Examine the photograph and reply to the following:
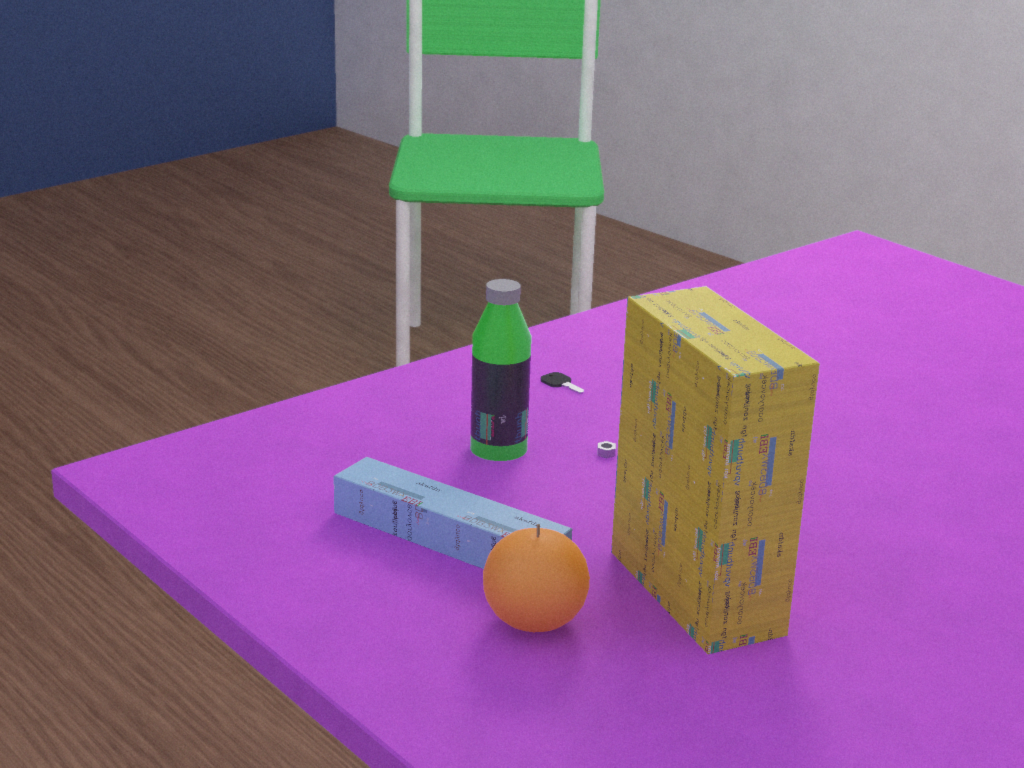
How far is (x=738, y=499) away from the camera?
112.2cm

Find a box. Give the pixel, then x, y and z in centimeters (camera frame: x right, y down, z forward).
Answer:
[429, 511], at (-6.6, 10.2, 128.2)

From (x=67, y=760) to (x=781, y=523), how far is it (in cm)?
145.5

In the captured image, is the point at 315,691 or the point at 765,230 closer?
the point at 315,691

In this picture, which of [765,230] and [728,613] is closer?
[728,613]

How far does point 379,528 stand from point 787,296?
707mm

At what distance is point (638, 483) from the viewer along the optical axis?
1234 mm

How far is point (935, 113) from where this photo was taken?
3.701 meters

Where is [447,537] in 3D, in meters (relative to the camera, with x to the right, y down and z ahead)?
(-0.052, 0.123, 1.280)

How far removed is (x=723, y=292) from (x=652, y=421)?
0.677m

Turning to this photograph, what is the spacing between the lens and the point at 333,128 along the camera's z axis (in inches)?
209.15

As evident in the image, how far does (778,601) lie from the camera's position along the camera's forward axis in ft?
3.861

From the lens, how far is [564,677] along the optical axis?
1.139m

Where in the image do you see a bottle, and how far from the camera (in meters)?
(500,376), 1.408 meters

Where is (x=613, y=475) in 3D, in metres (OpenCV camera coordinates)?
(0.090, 0.081, 1.423)

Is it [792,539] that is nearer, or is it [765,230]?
[792,539]

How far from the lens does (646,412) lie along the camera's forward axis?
1.204m

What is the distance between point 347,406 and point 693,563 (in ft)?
1.582

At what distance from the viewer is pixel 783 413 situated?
43.60 inches
